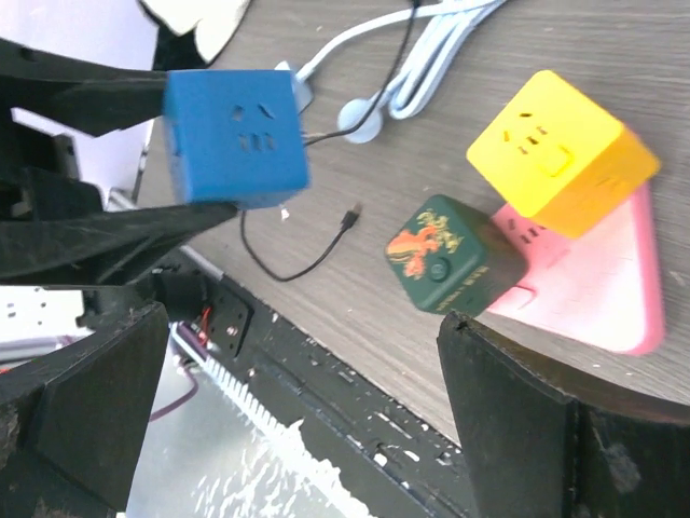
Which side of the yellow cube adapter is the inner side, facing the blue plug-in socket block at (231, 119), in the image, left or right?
Left
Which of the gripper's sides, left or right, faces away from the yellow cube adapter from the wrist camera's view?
Left
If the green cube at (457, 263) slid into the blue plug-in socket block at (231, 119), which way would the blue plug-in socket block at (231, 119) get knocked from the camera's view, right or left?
Left
